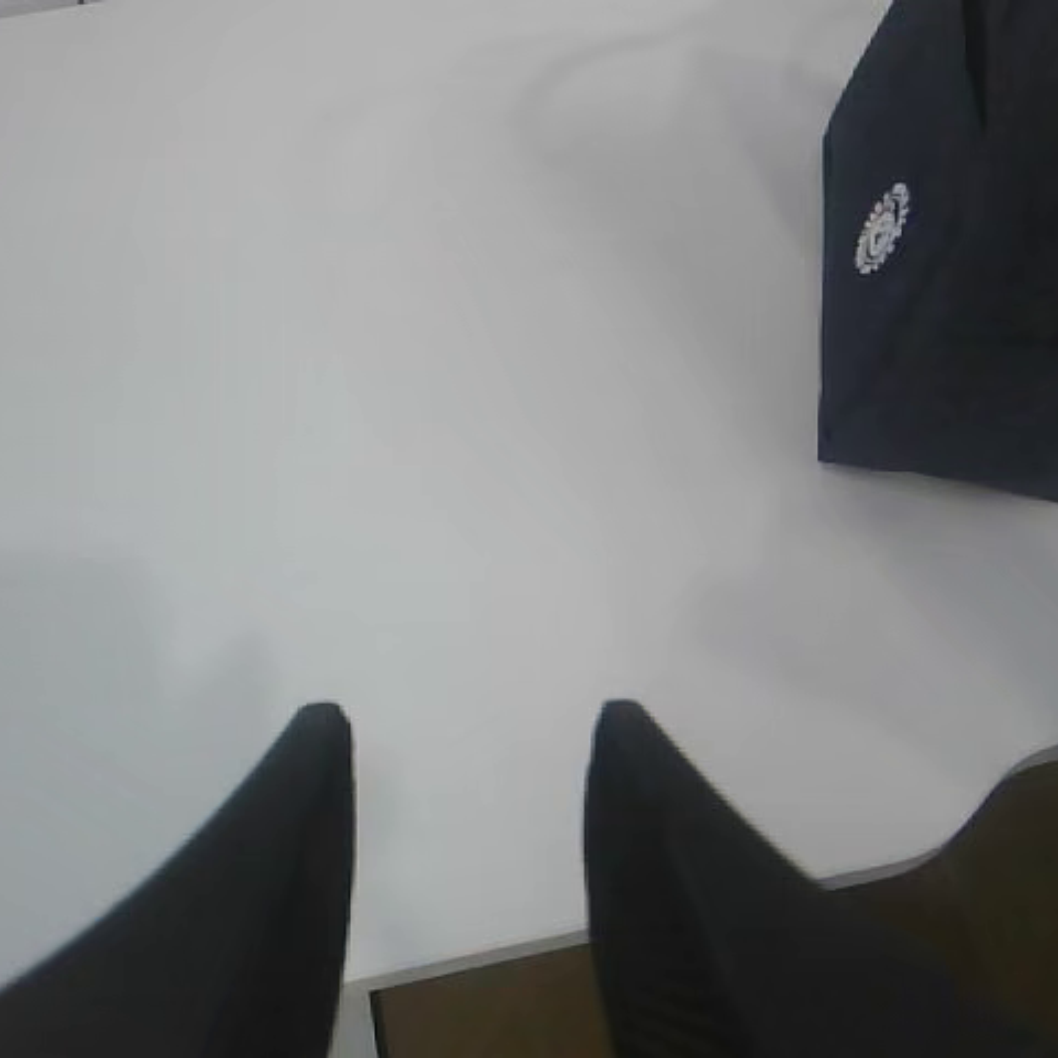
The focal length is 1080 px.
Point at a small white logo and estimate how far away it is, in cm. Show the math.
Pixel: (882, 230)
Endpoints: (860, 274), (905, 183)
Apparent size = √((905 − 860)² + (274 − 183)²) = 102 px
Real size ≈ 3.6 cm
Distance = focal length × real size ÷ apparent size = 1080 × 3.6 ÷ 102 = 38.1 cm
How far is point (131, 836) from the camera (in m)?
0.353
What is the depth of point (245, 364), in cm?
48.5
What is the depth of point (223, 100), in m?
0.619
